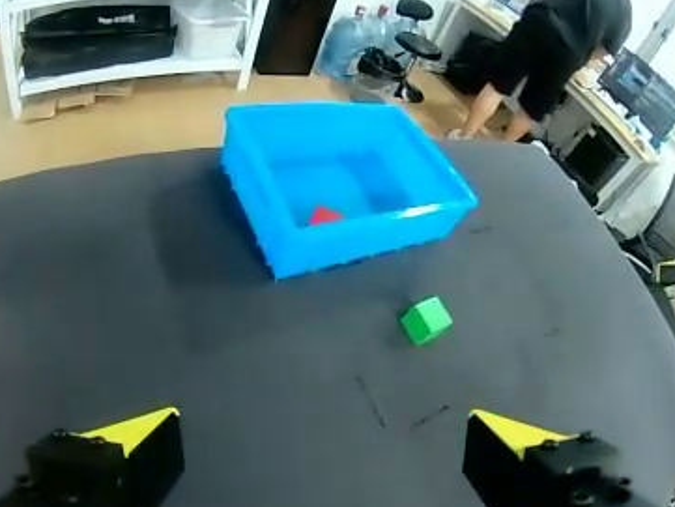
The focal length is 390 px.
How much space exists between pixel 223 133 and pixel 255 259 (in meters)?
1.361

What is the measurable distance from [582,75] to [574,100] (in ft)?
0.932

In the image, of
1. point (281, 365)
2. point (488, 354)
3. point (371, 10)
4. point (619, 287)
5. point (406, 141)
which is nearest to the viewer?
point (281, 365)

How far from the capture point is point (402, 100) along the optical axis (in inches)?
90.08

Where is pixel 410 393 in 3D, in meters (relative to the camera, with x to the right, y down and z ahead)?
(0.063, 0.118, 0.316)

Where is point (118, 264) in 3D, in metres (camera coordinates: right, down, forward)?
(-0.184, 0.008, 0.296)

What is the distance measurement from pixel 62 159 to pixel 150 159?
119.9cm

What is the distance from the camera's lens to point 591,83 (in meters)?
2.086

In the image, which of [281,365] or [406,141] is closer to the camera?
[281,365]

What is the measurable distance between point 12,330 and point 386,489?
317 millimetres

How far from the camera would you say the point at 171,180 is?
370 mm

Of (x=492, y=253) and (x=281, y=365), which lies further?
(x=492, y=253)

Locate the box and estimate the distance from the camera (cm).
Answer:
[350, 184], 44.7 cm

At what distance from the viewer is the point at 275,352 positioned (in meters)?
0.300

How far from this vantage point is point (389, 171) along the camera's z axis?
0.492 metres

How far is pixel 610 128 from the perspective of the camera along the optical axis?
1.799 metres

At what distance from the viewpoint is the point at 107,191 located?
0.335 meters

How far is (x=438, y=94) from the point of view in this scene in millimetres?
2545

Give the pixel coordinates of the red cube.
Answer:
(322, 216)
